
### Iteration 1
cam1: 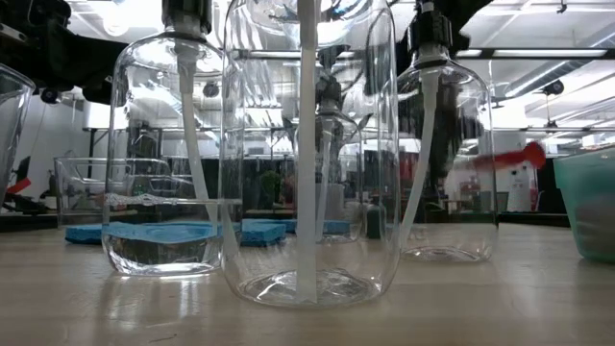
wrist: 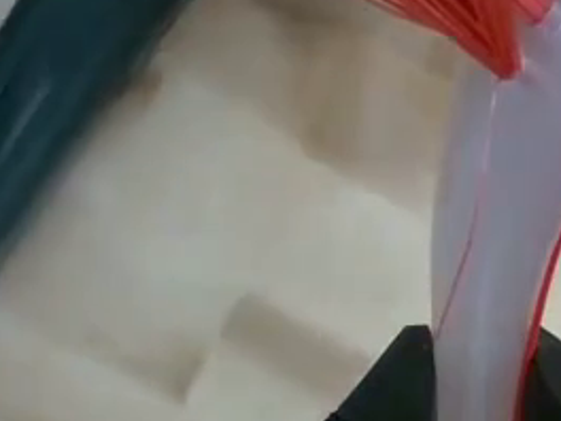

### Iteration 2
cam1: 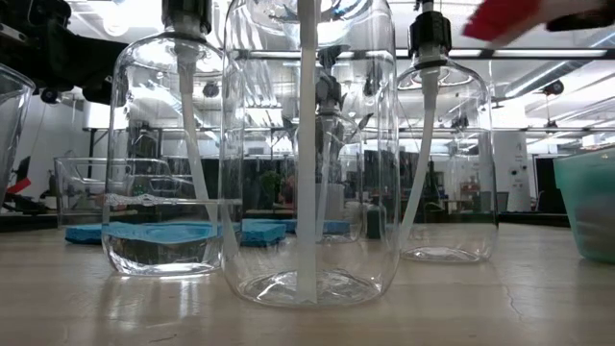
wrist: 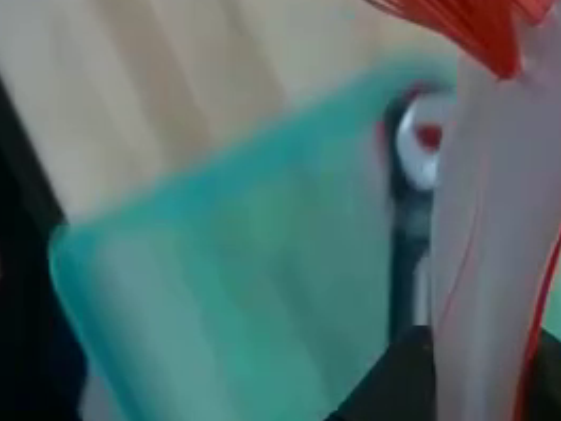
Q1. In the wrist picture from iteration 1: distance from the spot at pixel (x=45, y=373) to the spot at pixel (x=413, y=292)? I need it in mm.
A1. 116

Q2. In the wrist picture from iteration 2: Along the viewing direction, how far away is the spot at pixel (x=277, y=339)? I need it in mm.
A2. 337

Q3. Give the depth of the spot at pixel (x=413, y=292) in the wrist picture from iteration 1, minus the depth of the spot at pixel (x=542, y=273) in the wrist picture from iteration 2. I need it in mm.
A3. 96

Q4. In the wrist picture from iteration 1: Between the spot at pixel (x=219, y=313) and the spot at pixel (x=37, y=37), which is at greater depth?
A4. spot at pixel (x=219, y=313)

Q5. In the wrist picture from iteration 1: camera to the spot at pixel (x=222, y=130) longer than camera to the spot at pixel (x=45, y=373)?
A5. No

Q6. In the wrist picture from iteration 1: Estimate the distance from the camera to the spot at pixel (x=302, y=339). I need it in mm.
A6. 203

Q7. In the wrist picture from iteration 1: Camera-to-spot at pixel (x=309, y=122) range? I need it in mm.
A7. 182

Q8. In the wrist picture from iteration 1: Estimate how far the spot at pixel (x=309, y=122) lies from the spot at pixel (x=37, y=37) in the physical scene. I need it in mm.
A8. 63

